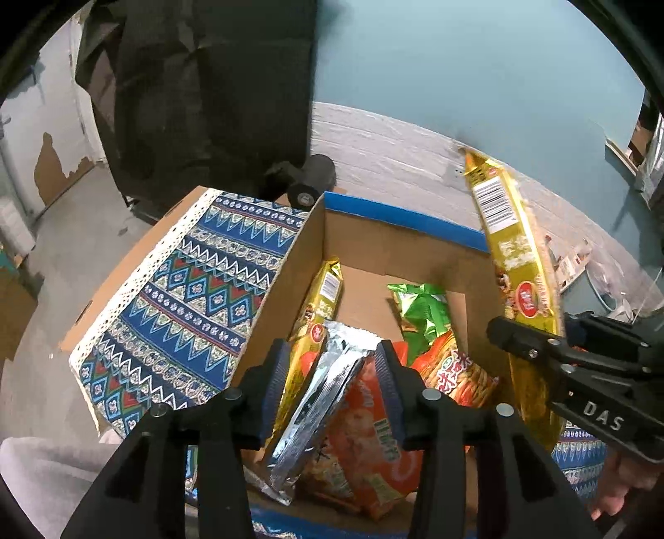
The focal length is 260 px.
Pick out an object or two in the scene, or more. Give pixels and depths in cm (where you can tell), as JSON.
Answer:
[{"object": "black cylinder", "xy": [311, 183], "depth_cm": 73.5}, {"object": "patterned blue cloth", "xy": [187, 299], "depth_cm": 28.8}, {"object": "silver-backed packet", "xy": [328, 390]}, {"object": "dark coat", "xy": [208, 83], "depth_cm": 34.5}, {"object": "orange cracker packet", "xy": [461, 373], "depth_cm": 17.6}, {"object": "orange noodle packet", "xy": [365, 448], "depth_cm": 14.3}]

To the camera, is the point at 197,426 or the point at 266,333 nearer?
the point at 197,426

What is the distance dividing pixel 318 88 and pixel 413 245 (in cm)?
69.0

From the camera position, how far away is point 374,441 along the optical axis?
14.4 cm

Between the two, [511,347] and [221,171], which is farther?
[221,171]

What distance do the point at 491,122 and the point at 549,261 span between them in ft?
2.281

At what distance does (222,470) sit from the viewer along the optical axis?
4.4 cm

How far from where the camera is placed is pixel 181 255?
32.4 cm

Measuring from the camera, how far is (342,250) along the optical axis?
0.320 m

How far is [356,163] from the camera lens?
0.822 meters

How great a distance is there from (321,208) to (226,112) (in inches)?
15.59

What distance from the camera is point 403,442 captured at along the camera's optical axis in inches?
2.51

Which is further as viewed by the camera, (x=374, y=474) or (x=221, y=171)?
(x=221, y=171)

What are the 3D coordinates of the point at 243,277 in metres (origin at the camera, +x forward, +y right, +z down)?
(0.319, -0.112, -0.003)

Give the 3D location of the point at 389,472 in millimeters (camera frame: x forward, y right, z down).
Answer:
(133, 40, 129)

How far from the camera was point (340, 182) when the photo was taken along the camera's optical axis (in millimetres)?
906

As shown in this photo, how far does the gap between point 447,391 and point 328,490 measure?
11.8 centimetres

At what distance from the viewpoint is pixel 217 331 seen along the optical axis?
27.2cm
